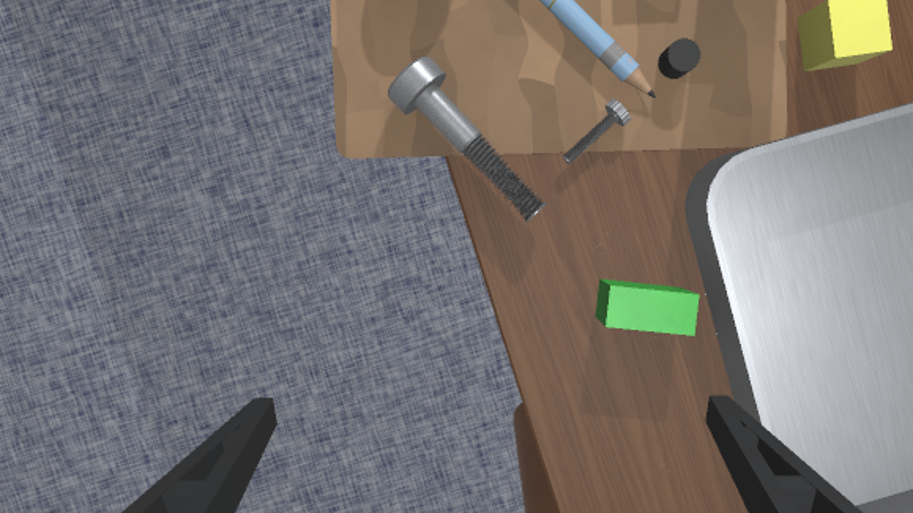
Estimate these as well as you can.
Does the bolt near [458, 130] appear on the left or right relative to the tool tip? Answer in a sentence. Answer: Aligning the TCP with the bolt near [458, 130] requires a shift to the left.
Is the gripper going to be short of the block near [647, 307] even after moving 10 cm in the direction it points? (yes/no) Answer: yes
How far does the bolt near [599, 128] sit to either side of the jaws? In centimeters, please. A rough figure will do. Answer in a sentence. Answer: With respect to the gripper tips, the lateral displacement of the bolt near [599, 128] is 7 cm to the right.
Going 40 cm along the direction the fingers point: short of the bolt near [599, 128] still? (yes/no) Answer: no
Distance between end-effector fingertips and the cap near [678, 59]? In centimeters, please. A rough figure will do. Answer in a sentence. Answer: The straight-line distance between the gripper tips and the cap near [678, 59] is 33 cm.
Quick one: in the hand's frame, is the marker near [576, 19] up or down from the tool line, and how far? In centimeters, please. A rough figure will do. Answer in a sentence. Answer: On the wrist cam picture, the marker near [576, 19] is away from where the fingers aim, vertically, by 7 cm up.
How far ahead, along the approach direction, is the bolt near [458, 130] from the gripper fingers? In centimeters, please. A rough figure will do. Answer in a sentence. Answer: The axial distance from the jaws to the bolt near [458, 130] is 28 cm.
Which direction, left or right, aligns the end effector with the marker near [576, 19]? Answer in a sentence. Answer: The lateral correction needed for the marker near [576, 19] is to the right.
